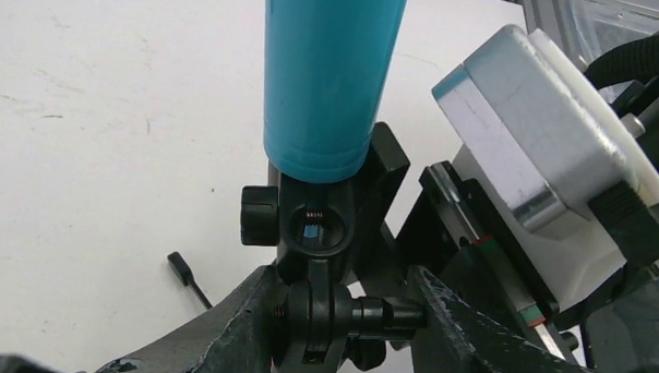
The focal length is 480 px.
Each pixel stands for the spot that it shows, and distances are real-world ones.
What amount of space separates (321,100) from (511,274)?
3.22 inches

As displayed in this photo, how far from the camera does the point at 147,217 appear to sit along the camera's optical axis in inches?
13.16

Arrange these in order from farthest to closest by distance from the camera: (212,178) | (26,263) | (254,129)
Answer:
(254,129) > (212,178) > (26,263)

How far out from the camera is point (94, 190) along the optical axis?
1.112ft

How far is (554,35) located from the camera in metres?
0.54

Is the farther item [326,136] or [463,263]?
[463,263]

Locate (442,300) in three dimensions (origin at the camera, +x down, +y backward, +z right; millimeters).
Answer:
(27, -106, 26)

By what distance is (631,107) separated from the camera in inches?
6.75

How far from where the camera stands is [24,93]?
0.37 metres

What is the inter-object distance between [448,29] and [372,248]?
0.39 m

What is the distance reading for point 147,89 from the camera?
395mm

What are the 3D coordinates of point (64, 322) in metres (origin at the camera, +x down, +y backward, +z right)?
(0.084, -0.287, -0.163)

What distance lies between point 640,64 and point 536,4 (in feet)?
1.56

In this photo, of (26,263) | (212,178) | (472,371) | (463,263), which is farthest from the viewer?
(212,178)

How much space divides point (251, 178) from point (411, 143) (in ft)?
0.47

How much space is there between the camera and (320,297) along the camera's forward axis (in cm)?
12.3

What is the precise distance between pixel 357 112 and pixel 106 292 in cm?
24.8

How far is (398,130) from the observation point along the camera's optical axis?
16.45 inches

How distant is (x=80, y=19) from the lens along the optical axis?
426mm

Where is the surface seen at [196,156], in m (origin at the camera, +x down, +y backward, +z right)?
(-0.023, -0.369, -0.103)

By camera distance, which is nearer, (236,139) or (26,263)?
(26,263)

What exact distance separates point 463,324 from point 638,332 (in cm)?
34.8
